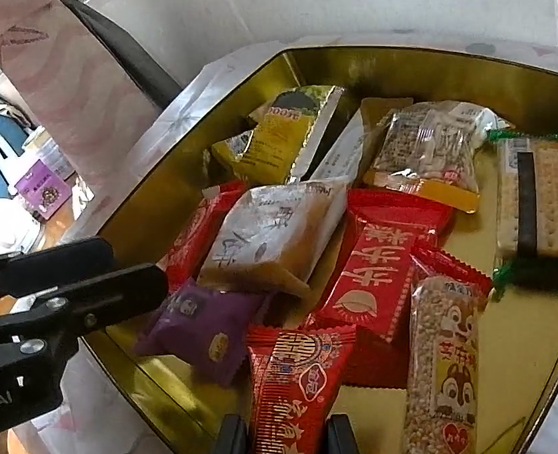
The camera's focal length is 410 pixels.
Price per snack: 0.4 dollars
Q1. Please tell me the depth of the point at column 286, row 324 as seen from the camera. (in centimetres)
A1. 21.2 centimeters.

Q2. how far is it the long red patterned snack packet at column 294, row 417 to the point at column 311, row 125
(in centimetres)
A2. 22.2 centimeters.

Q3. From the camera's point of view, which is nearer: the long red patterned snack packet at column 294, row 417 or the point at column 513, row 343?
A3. The long red patterned snack packet at column 294, row 417.

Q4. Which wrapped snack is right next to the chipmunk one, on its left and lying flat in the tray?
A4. The wide red packet with white lettering

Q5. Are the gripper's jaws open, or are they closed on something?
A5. Closed on a red packet

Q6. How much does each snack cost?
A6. 0.4 dollars

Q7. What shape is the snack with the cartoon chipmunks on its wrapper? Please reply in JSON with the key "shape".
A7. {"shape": "long bar with rounded edges"}

